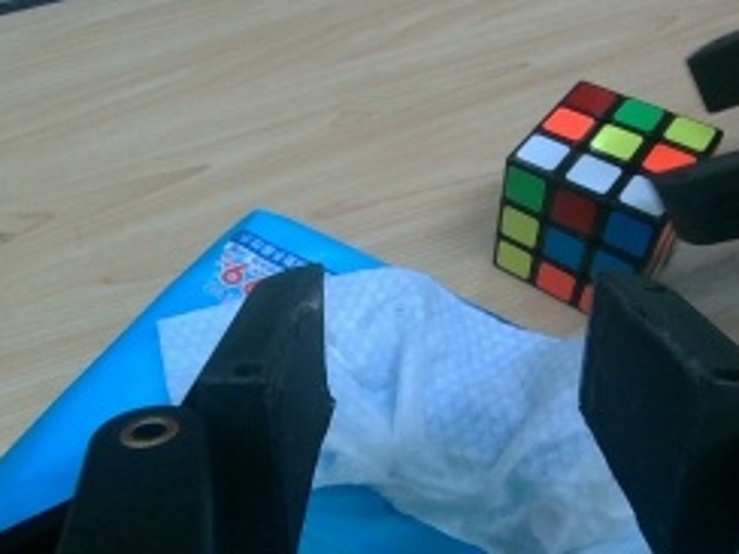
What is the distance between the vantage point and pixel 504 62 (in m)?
0.35

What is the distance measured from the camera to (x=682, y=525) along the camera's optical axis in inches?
2.95

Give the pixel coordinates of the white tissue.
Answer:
(452,392)

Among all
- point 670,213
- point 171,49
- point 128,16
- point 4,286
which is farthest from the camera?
point 128,16

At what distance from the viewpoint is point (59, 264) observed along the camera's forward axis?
282 millimetres

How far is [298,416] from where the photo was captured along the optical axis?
0.282ft

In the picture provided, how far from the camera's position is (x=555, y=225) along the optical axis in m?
0.23

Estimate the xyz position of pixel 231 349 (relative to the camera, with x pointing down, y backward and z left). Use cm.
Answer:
(0.9, -8.1, 1.7)

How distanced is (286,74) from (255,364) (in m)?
0.31

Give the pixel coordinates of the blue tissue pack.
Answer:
(107,407)

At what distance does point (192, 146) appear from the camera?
32.6cm

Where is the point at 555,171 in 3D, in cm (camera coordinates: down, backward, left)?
(-3.5, -21.5, -6.1)

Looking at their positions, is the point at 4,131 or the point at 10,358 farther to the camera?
the point at 4,131

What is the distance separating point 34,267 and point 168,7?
0.21 metres

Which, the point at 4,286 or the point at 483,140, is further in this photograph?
the point at 483,140

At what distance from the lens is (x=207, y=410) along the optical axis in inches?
2.94

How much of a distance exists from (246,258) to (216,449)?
119 mm

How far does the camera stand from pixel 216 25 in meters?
0.40

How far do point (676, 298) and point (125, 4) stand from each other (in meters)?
0.42
